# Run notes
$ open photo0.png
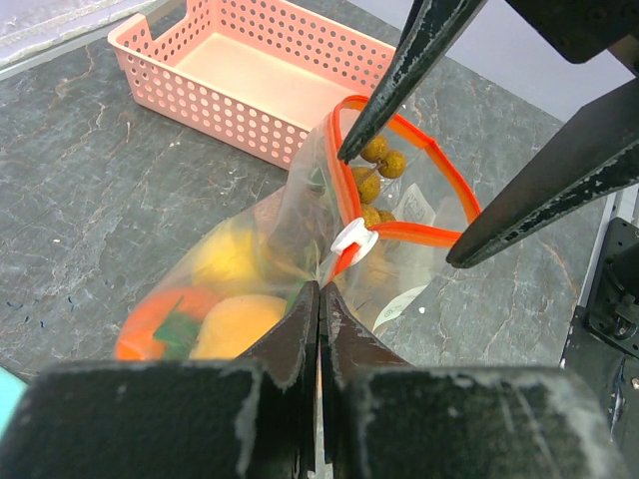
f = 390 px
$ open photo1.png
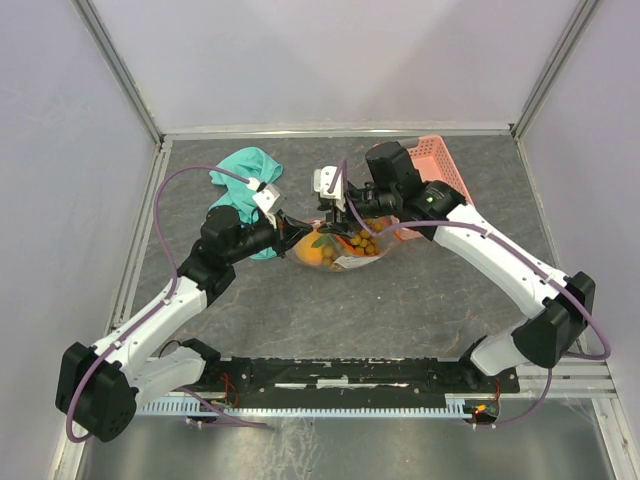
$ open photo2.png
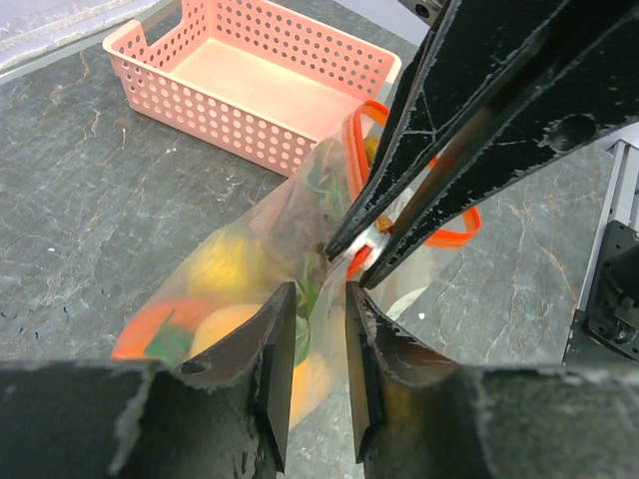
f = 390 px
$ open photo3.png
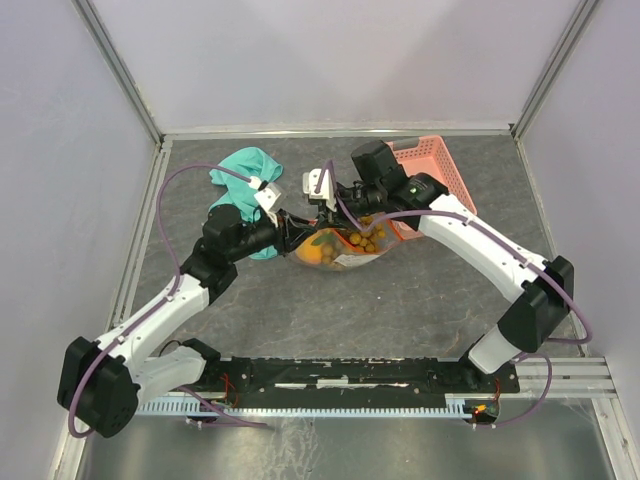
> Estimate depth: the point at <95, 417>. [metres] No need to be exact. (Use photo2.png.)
~0.03 metres
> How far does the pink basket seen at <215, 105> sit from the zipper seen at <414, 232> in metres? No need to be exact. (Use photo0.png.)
~0.33 metres
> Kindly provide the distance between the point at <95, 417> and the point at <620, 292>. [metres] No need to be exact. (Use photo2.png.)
~0.57 metres
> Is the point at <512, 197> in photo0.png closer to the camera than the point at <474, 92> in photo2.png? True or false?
false
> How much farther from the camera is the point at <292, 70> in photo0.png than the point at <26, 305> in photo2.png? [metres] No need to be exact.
0.24 metres
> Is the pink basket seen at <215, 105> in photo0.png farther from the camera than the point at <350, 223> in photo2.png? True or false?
true
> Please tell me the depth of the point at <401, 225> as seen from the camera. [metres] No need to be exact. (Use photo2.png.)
~0.12 metres
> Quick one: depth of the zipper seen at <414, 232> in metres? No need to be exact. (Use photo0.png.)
~0.17 metres
